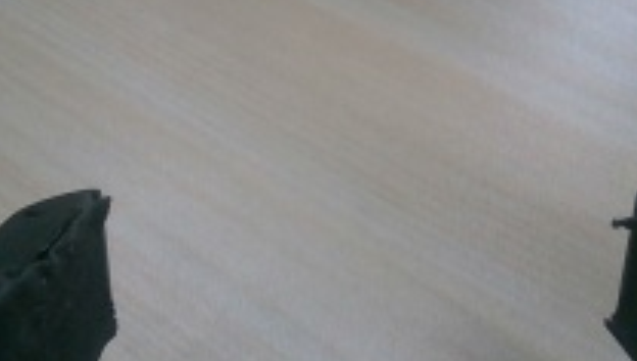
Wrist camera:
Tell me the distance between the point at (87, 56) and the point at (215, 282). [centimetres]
7.2
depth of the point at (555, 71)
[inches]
6.5
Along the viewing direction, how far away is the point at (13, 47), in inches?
6.5
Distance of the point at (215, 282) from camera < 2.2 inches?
Nope.
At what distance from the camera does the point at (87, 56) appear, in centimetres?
16.3
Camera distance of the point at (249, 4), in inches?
7.0
